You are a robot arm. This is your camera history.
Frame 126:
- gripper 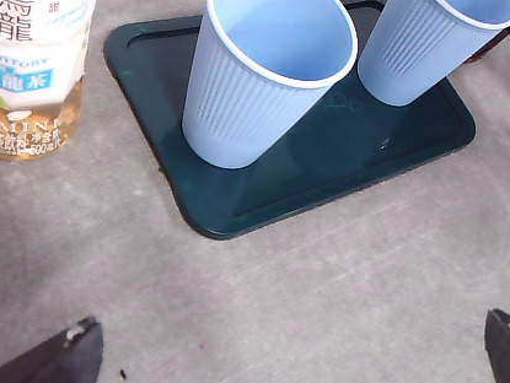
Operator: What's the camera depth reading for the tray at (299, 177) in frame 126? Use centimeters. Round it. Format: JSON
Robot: {"result_cm": 38}
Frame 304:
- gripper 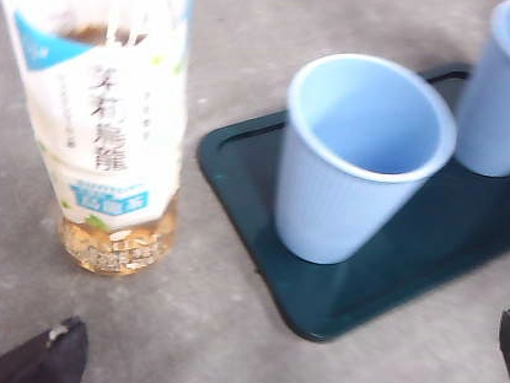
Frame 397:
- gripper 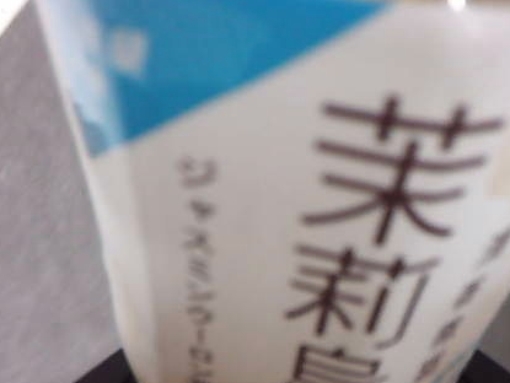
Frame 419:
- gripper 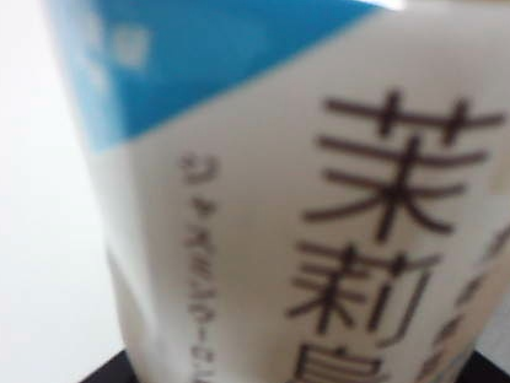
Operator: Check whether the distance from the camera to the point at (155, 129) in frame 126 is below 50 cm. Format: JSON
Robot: {"result": true}
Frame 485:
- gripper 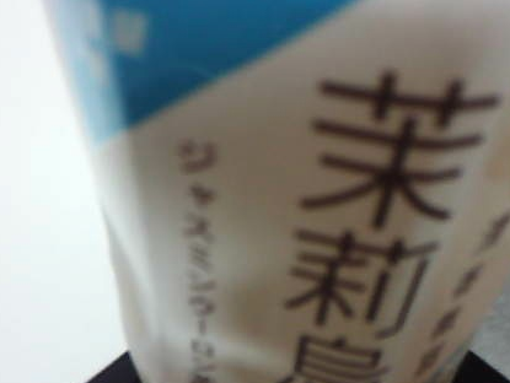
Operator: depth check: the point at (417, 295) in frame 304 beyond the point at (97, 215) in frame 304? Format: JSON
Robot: {"result": true}
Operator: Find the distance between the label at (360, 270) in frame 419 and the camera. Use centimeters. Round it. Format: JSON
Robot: {"result_cm": 4}
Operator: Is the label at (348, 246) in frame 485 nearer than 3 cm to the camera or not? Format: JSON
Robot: {"result": false}
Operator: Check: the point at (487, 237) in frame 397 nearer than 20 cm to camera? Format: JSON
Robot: {"result": true}
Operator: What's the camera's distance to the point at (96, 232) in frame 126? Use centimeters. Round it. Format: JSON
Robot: {"result_cm": 32}
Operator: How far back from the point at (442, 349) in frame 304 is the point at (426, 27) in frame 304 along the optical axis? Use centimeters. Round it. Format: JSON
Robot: {"result_cm": 18}
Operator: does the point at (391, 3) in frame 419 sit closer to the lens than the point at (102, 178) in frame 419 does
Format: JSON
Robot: {"result": true}
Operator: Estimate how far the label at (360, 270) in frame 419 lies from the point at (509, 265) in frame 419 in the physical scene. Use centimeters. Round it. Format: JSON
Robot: {"result_cm": 13}
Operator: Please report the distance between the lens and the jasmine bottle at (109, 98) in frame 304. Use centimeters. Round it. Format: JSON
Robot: {"result_cm": 21}
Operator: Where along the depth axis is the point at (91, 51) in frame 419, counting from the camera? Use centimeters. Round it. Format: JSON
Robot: {"result_cm": 9}
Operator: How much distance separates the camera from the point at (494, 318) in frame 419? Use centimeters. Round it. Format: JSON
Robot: {"result_cm": 29}
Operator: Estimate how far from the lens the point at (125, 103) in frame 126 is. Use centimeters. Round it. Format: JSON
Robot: {"result_cm": 37}
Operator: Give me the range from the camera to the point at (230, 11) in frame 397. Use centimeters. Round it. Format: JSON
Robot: {"result_cm": 5}
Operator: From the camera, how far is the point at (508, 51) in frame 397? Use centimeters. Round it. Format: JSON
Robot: {"result_cm": 6}
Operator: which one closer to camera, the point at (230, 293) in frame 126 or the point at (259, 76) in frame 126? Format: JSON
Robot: {"result": "point at (259, 76) in frame 126"}
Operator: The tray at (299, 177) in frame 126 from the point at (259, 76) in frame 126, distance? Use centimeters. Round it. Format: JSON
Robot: {"result_cm": 12}
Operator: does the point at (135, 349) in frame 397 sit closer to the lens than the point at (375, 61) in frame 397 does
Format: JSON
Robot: {"result": false}
